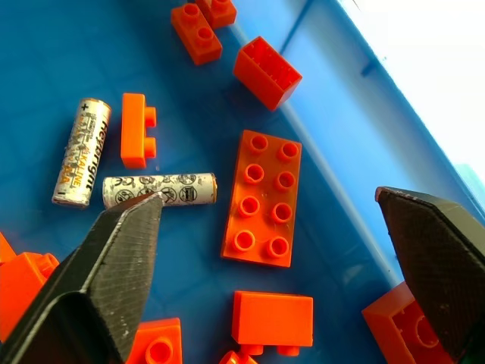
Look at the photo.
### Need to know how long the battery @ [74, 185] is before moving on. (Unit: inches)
1.9 inches.

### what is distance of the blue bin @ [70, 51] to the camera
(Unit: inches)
5.9 inches.

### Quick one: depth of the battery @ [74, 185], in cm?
12.0 centimeters.

